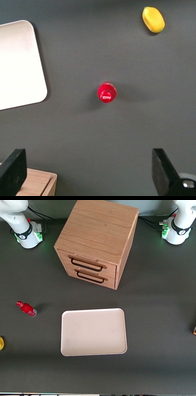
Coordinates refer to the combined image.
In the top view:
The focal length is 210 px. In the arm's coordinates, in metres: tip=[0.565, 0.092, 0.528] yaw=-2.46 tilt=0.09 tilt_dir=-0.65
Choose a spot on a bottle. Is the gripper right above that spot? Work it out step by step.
Bottle: pixel (107, 92)
Spot straight below the gripper: (100, 94)
Gap right in the image ≈ 0.019 m
Gap up in the image ≈ 0.005 m
Image right, in the arm's axes = (cos(yaw), sin(yaw)) = (cos(-2.46), sin(-2.46)) = (-0.777, -0.630)
Image up, in the arm's axes = (-sin(yaw), cos(yaw)) = (0.630, -0.777)
Move = gap right · image right + gap up · image up = 0.019 · (-0.777, -0.630) + 0.005 · (0.630, -0.777) = (-0.012, -0.016) m
Goal = tip + move = (0.565, 0.092) + (-0.012, -0.016) = (0.553, 0.076) m
Distance to move = √((-0.012)² + (-0.016)²) = 0.02000 m
Lined up (within 0.02 m)? 0.02000 ≥ 0.02, so no
